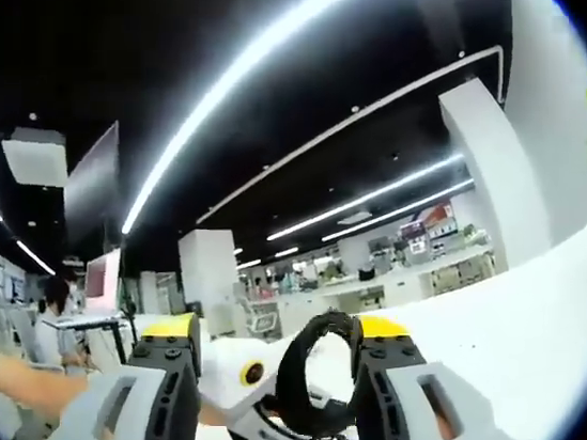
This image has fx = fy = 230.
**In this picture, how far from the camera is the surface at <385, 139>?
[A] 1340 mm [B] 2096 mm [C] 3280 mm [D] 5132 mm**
[C] 3280 mm

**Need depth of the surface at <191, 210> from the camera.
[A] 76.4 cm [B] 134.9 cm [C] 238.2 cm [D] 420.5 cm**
[D] 420.5 cm

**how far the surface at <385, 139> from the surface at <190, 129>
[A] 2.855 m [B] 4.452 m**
[A] 2.855 m

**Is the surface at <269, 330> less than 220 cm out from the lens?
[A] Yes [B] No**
[B] No

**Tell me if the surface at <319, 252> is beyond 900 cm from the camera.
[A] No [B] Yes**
[A] No

